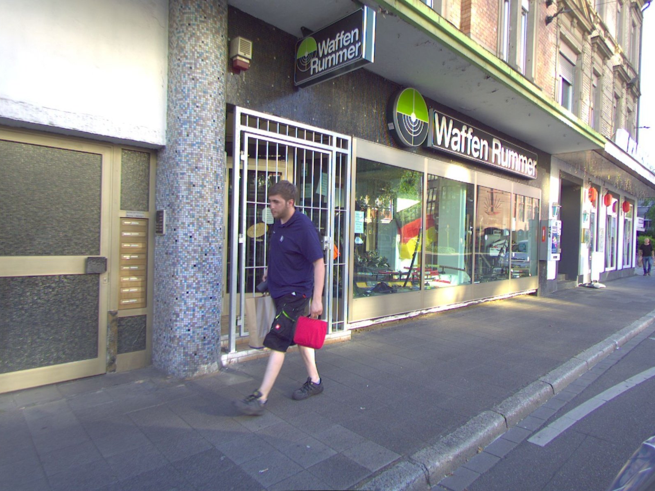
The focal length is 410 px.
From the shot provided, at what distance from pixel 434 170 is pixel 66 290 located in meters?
5.52

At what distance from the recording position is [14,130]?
11.4 ft

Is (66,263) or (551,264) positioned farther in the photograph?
(551,264)

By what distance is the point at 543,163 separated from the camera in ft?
33.9

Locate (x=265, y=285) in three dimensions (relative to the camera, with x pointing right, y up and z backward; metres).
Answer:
(-0.56, -0.34, -3.64)

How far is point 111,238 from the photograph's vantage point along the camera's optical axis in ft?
13.1

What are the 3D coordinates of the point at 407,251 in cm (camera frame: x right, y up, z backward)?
(155, -11, -786)

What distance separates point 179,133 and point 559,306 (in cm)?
839

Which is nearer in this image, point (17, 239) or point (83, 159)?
point (17, 239)

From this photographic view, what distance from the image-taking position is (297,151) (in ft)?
19.5

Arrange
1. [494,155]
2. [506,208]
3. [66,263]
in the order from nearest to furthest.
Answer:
[66,263]
[494,155]
[506,208]

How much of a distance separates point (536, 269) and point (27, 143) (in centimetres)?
1071

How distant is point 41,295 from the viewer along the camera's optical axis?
3627 mm

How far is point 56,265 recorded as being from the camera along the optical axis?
12.2ft

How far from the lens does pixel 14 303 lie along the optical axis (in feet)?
11.3

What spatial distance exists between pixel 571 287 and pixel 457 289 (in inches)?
265

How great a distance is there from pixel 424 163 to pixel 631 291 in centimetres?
883

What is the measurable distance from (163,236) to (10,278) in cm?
131

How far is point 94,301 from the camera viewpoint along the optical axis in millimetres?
3909

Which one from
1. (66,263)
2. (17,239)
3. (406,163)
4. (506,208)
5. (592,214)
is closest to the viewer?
(17,239)

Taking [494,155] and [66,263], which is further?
[494,155]

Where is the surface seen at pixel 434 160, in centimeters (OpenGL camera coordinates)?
(183, 139, -689)

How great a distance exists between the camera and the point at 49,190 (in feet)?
12.0
